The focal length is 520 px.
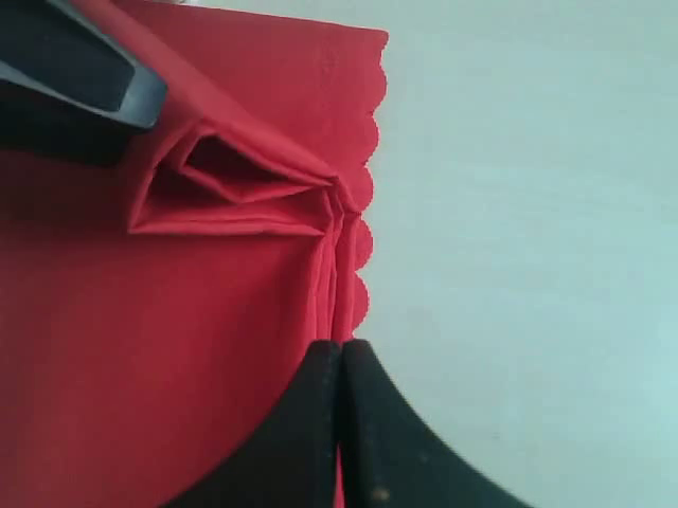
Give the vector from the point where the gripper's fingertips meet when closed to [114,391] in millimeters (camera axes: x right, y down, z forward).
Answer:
(-116, 48, 151)

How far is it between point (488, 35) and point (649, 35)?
0.132 meters

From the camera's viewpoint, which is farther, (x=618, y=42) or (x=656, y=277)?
(x=618, y=42)

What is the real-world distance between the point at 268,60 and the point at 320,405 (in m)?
0.308

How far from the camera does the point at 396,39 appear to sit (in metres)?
0.393

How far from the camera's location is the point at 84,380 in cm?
27.1

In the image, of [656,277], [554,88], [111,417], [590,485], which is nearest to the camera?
[111,417]

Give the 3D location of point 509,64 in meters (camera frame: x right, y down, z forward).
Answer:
(0.129, -0.127, 0.395)

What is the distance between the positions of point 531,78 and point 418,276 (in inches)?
7.09

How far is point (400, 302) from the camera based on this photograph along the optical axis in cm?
32.7

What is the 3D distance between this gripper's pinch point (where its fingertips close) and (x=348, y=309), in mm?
193

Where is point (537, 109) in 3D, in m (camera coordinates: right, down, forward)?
(0.146, -0.090, 0.383)

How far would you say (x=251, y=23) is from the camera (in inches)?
14.34

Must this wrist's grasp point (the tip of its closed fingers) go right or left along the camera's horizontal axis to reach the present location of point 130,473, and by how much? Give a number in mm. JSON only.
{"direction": "left", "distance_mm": 103}

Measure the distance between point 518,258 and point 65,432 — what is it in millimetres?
279

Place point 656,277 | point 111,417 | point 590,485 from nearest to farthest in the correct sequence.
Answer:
point 111,417
point 590,485
point 656,277

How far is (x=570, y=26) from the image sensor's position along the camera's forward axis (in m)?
0.412

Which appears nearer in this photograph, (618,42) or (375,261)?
(375,261)

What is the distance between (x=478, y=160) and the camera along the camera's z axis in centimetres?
36.5

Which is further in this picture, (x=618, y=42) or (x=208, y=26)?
(x=618, y=42)

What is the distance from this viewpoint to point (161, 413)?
27.1 centimetres

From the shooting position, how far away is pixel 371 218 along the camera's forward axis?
1.127ft

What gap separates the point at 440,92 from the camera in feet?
1.249

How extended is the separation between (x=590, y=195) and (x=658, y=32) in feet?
0.541

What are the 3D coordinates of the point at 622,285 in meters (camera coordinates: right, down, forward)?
(0.186, 0.034, 0.343)

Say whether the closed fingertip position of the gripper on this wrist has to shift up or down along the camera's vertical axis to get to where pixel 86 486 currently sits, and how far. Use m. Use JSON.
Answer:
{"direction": "down", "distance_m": 0.090}

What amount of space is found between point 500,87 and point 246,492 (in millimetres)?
376
